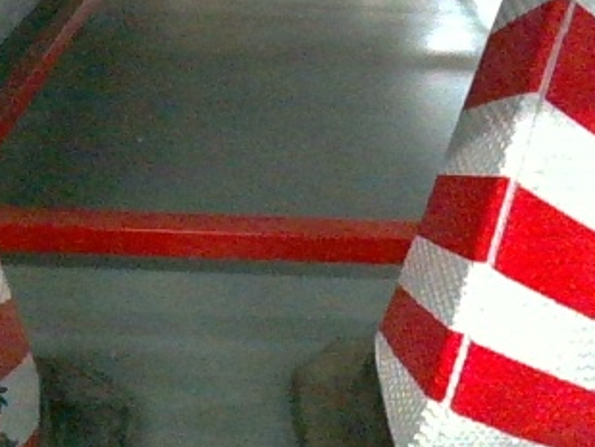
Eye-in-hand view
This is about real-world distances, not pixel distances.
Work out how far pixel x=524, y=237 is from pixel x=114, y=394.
43.7 cm.

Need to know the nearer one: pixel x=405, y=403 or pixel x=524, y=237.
Pixel x=524, y=237.

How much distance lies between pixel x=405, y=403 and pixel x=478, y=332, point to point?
11.6 cm.

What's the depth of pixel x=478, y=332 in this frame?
59.0 cm.

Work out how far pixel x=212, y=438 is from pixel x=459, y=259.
34.8 cm.

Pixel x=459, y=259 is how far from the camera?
59.4 cm.

